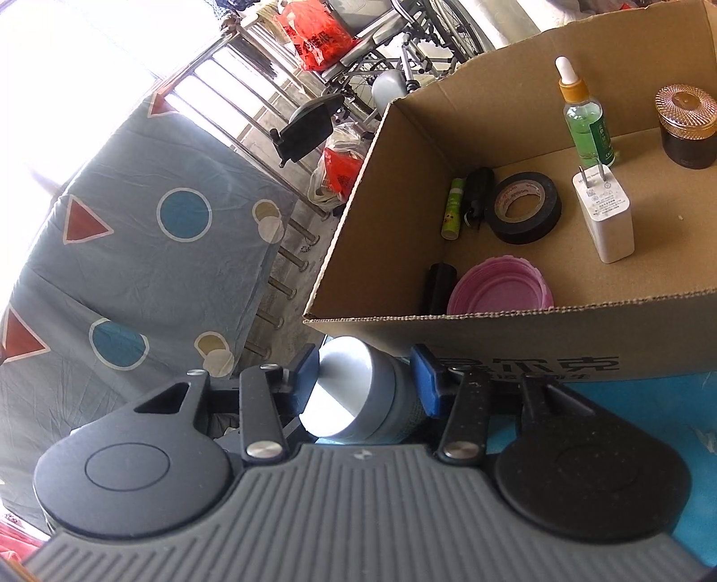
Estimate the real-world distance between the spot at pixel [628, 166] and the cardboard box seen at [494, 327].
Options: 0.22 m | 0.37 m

0.22 m

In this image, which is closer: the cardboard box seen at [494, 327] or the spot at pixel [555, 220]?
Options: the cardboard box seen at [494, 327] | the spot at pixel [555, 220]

the cardboard box seen at [494, 327]

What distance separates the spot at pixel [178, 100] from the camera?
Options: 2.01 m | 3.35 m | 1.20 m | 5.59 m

1.20 m

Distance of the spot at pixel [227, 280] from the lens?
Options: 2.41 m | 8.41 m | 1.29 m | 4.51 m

1.29 m

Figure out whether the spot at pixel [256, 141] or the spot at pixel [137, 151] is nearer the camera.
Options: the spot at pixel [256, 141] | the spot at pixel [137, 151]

the spot at pixel [137, 151]

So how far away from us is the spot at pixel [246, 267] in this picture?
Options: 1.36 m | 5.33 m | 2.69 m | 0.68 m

1.36 m

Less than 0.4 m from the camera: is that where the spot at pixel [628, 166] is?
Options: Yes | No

Yes

